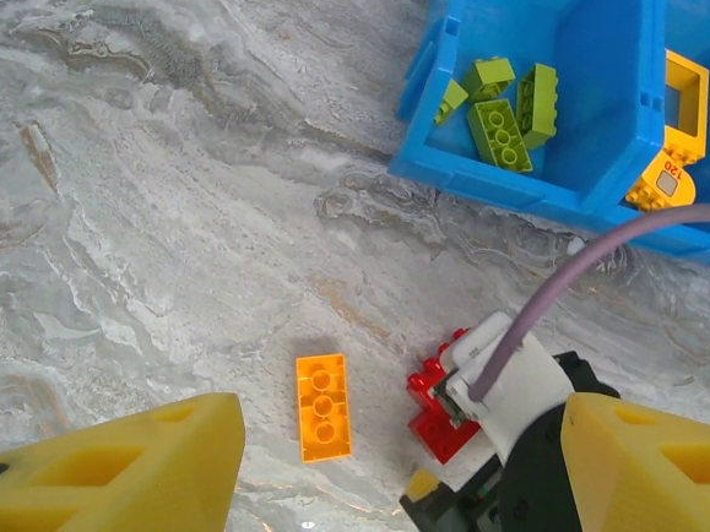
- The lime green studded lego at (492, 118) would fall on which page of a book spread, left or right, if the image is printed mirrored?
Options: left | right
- left
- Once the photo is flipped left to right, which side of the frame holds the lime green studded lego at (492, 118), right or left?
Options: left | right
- left
